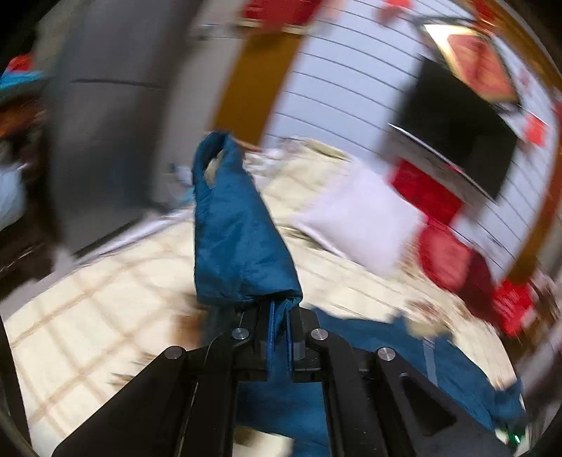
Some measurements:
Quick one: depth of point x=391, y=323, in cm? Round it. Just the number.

40

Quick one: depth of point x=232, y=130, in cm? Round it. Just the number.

101

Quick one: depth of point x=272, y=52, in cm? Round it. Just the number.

80

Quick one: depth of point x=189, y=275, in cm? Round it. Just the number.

35

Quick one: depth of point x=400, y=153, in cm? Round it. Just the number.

88

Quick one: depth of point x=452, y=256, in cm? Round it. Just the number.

86

